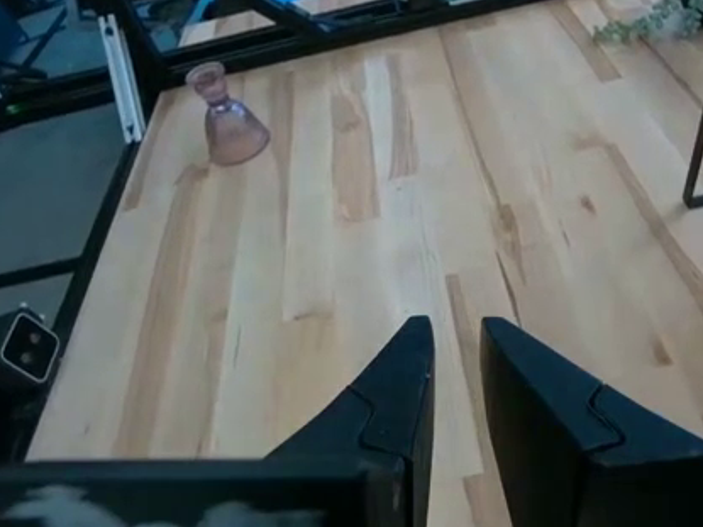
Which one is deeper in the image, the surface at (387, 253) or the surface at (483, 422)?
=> The surface at (387, 253)
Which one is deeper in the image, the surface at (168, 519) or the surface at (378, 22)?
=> The surface at (378, 22)
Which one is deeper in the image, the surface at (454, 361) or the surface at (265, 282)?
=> The surface at (265, 282)
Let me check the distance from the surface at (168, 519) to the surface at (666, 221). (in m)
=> 0.448 m
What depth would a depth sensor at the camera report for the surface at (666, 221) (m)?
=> 0.401 m
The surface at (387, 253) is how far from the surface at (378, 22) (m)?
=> 0.380 m
